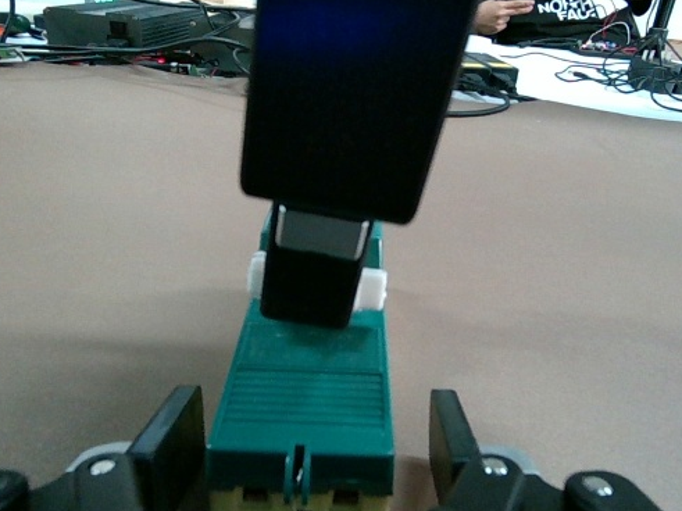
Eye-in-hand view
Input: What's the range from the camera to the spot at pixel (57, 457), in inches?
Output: 6.0 inches.
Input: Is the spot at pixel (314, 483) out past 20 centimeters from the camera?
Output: nope
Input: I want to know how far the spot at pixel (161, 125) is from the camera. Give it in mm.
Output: I'd estimate 431 millimeters.
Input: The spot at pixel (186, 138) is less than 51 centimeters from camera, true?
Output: yep
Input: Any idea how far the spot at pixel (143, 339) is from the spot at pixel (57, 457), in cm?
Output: 5.3 centimeters
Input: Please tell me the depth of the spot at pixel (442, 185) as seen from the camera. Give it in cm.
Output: Approximately 35.3 centimeters.
